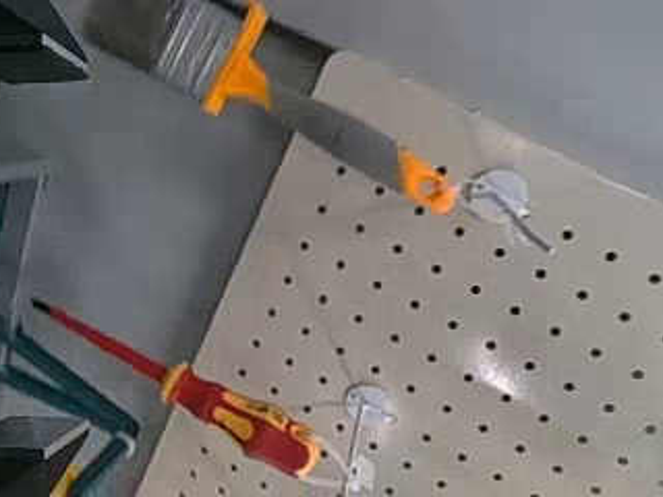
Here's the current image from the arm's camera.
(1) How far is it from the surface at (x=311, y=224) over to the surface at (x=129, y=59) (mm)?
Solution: about 148 mm
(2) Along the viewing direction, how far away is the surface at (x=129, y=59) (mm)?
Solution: about 230 mm
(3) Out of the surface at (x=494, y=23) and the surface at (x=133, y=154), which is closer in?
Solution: the surface at (x=494, y=23)
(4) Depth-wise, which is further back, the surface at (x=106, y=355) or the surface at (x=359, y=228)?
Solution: the surface at (x=106, y=355)
